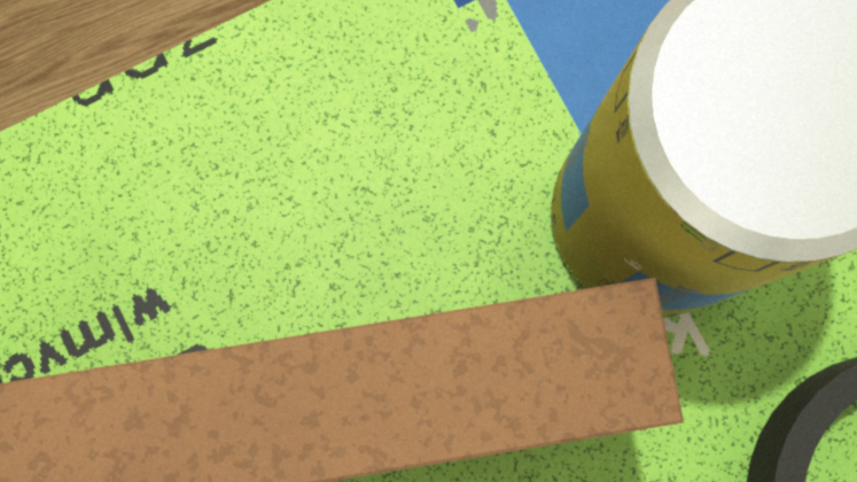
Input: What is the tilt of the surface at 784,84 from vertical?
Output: about 90°
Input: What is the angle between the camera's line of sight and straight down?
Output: about 10°
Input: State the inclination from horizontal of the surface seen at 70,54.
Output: about 0°
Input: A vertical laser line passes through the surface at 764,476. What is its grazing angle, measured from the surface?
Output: about 0°
